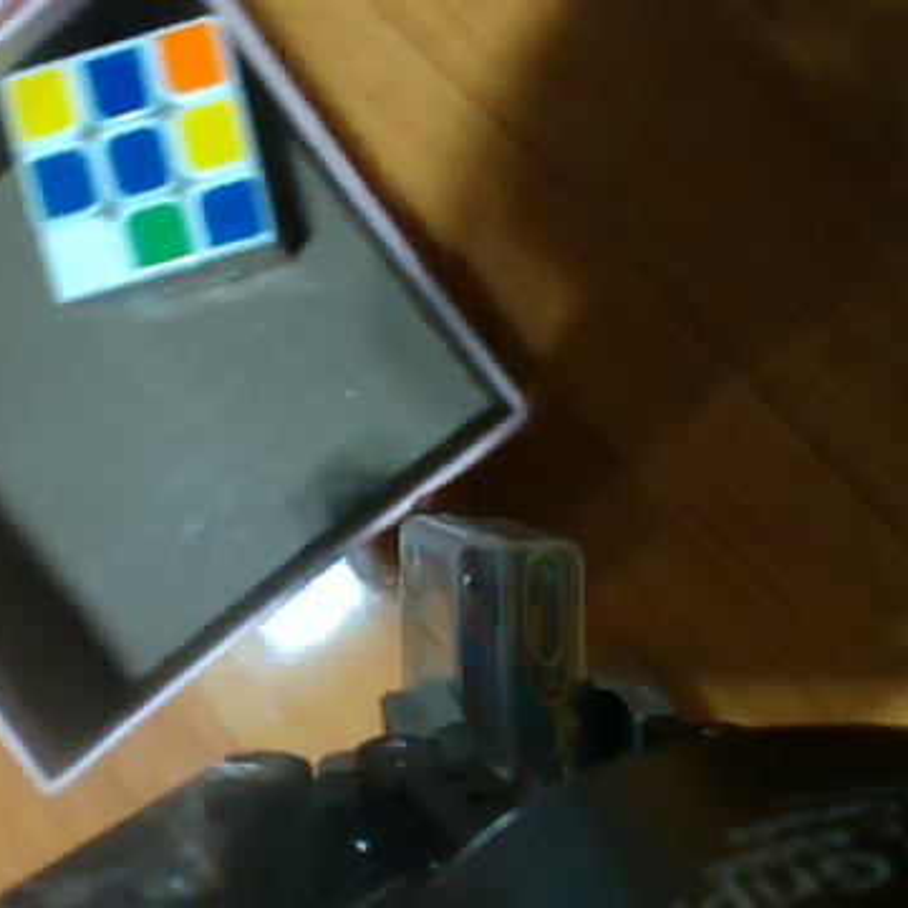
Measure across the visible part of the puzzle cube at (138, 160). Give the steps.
Real span: about 5.6 cm
Endpoints: (27, 191), (253, 130)
Span in the image = sqrt((253 - 27)^2 + (191 - 130)^2) = 234 px
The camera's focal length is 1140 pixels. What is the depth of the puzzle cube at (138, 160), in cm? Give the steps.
Distance from the camera = focal length * real span / span in the image = 1140 * 5.6 / 234 = 27.3 cm
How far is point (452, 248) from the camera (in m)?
0.328
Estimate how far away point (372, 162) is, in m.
0.327
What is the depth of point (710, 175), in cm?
32.2
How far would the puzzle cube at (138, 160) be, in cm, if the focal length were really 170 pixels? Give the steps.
Distance from the camera = focal length * real span / span in the image = 170 * 5.6 / 234 = 4.1 cm
